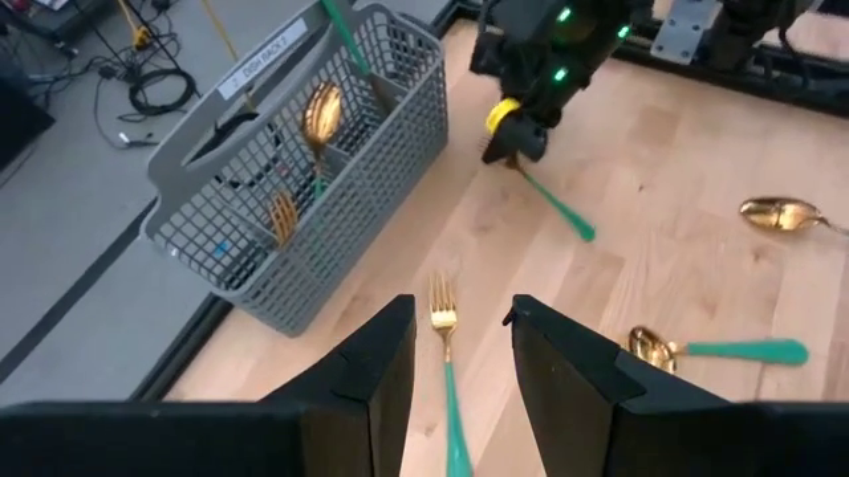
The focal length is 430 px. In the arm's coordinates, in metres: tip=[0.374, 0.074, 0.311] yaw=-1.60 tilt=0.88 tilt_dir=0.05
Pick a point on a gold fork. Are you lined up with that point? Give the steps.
Gold fork: at (443, 298)
Spot straight below the gripper: (474, 441)
Error right in the picture ≈ -0.025 m
Error up in the picture ≈ 0.136 m
Picture right, in the arm's axes = (cos(yaw), sin(yaw)) = (cos(-1.60), sin(-1.60)) = (-0.029, -1.000)
Picture up, in the arm's axes = (-sin(yaw), cos(yaw)) = (1.000, -0.029)
Move = error right × picture right + error up × picture up = -0.025 × (-0.029, -1.000) + 0.136 × (1.000, -0.029) = (0.137, 0.021) m
Target = tip + move = (0.374, 0.074) + (0.137, 0.021) = (0.511, 0.095) m
Distance to move = √(0.137² + 0.021²) = 0.139 m
Lined up (within 0.02 m)? 0.139 ≥ 0.02, so no
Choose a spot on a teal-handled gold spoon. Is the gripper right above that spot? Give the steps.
Teal-handled gold spoon: at (776, 351)
Spot straight below the gripper: (474, 441)
Error right in the picture ≈ 0.278 m
Error up in the picture ≈ 0.070 m
Picture right, in the arm's axes = (cos(yaw), sin(yaw)) = (cos(-1.60), sin(-1.60)) = (-0.029, -1.000)
Picture up, in the arm's axes = (-sin(yaw), cos(yaw)) = (1.000, -0.029)
Move = error right × picture right + error up × picture up = 0.278 × (-0.029, -1.000) + 0.070 × (1.000, -0.029) = (0.062, -0.280) m
Target = tip + move = (0.374, 0.074) + (0.062, -0.280) = (0.436, -0.206) m
Distance to move = √(0.062² + (-0.280)²) = 0.287 m
Lined up (within 0.02 m)? 0.287 ≥ 0.02, so no
